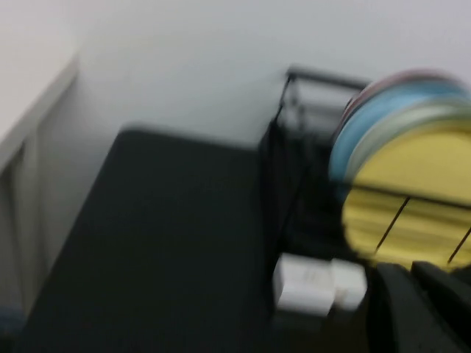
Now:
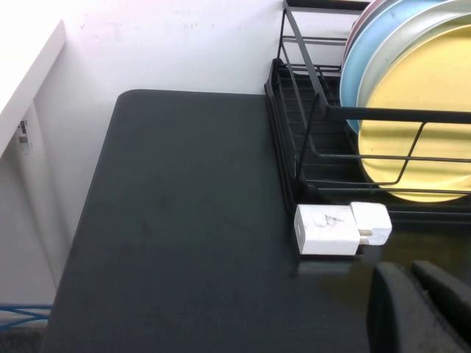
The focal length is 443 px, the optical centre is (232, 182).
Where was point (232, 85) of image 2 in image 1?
[232, 133]
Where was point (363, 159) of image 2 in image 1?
[346, 225]
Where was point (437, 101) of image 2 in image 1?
[420, 185]
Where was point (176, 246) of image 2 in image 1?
[155, 282]
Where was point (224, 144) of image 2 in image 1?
[216, 188]
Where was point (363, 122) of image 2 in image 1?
[350, 193]
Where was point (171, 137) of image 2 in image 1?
[166, 173]
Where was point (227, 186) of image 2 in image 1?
[213, 230]
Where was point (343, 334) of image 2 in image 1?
out of view
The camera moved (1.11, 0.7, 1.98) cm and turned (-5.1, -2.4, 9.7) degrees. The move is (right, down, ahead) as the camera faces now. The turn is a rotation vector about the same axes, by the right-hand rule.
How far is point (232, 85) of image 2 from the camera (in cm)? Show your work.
Match in image 1: (232, 133)
Lens distortion: small
With the camera's turn undone = (232, 133) rotated by (5.1, 2.4, -9.7) degrees = (239, 92)
Parallax in x = 239 - 232 = 7 px, too small to triangulate
Estimated depth ≈ 68.2 cm
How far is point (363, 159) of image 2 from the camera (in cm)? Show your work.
Match in image 1: (346, 225)
Lens distortion: small
With the camera's turn undone = (346, 225) rotated by (5.1, 2.4, -9.7) degrees = (368, 164)
Parallax in x = 368 - 363 = 5 px, too small to triangulate
Estimated depth ≈ 47.0 cm
